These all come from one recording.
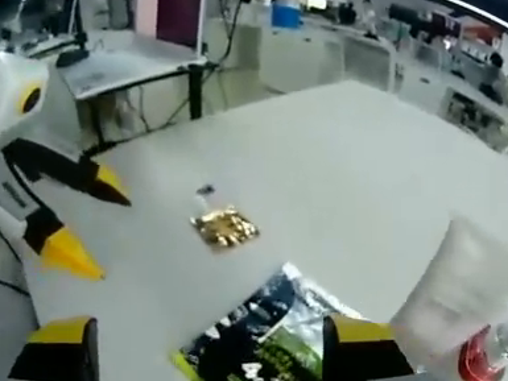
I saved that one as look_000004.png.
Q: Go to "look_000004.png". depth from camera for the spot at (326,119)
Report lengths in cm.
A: Somewhere near 65.3 centimeters.
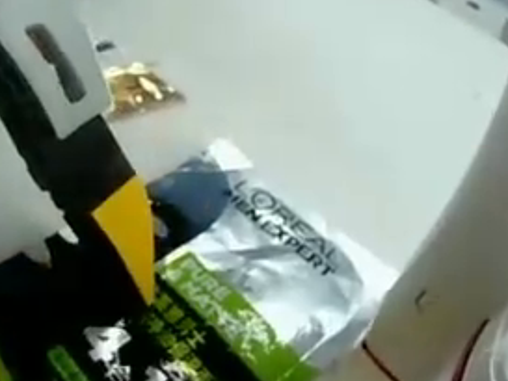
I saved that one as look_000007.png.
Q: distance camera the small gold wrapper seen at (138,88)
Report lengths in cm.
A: It's 25.8 centimeters away.
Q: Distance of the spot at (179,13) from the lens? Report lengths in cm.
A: It's about 39.1 centimeters away.
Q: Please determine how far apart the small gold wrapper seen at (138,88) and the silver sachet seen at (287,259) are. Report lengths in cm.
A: Around 16.3 centimeters, point to point.
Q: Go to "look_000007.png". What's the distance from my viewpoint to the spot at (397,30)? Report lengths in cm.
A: About 51.6 centimeters from the camera.
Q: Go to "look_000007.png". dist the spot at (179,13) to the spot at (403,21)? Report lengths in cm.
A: Estimated: 38.7 centimeters.
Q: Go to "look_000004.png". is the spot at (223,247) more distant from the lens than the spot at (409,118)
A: No
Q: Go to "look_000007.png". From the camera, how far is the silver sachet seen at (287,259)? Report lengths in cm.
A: 17.0 centimeters or so.
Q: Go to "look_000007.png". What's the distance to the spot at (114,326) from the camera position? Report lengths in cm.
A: The spot at (114,326) sits about 12.9 centimeters away.
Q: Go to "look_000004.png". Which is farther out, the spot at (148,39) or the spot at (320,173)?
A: The spot at (148,39) is the farther one.
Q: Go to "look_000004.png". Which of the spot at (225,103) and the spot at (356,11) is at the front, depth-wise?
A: The nearer one is the spot at (225,103).
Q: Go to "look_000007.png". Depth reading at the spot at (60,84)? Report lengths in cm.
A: I'd estimate 10.0 centimeters.
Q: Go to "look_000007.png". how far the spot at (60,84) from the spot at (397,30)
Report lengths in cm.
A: 53.5 centimeters
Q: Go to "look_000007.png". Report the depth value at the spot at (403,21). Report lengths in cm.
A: The depth is 57.8 centimeters.
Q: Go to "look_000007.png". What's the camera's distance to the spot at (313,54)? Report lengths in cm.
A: Its depth is about 36.2 centimeters.
